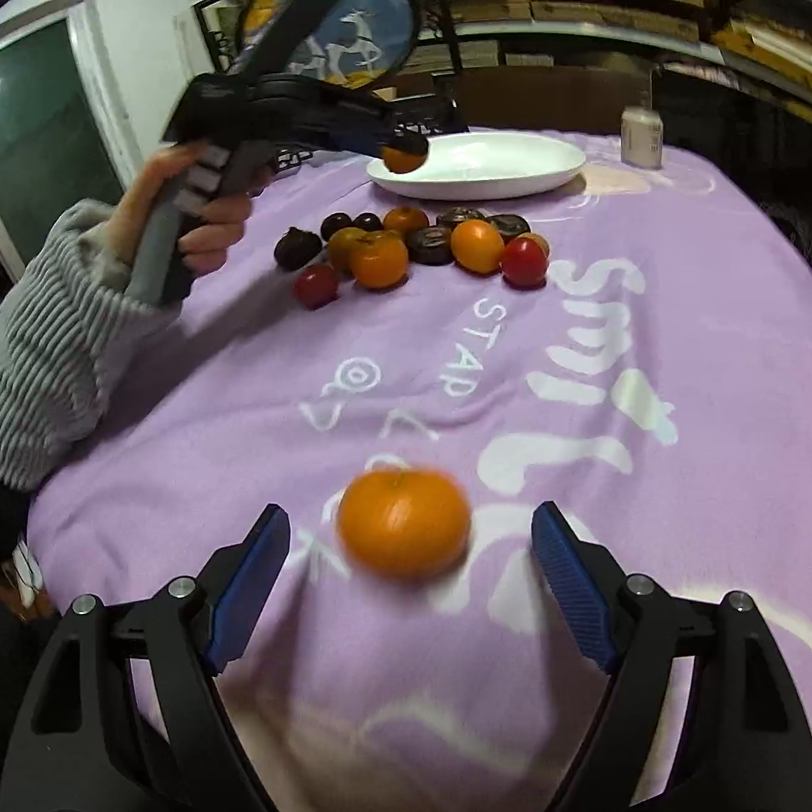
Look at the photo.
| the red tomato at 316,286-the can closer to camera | red tomato |
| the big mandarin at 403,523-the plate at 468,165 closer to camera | big mandarin |
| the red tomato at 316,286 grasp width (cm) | 3.3 |
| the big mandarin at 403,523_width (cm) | 4.4 |
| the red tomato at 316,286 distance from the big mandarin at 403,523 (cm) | 19.1 |
